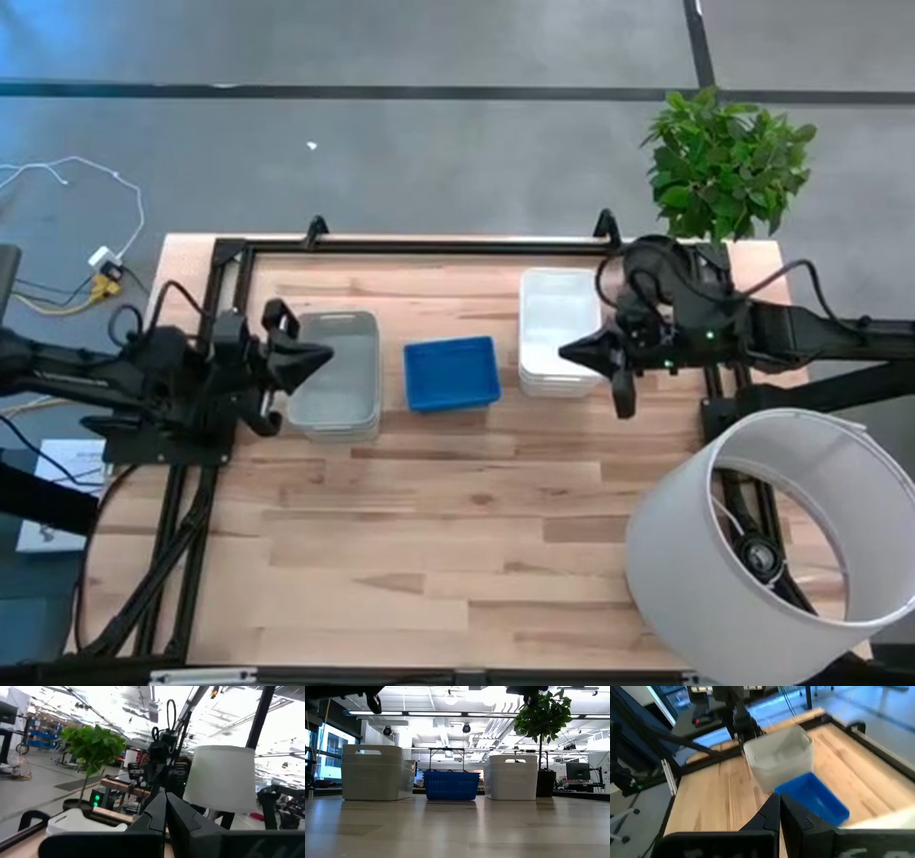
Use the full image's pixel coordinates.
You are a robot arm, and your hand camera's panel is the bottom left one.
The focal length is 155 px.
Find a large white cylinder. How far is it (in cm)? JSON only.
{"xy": [219, 776], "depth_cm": 48.8}
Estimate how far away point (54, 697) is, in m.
5.058
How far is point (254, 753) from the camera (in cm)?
50.1
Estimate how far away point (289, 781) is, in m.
4.722
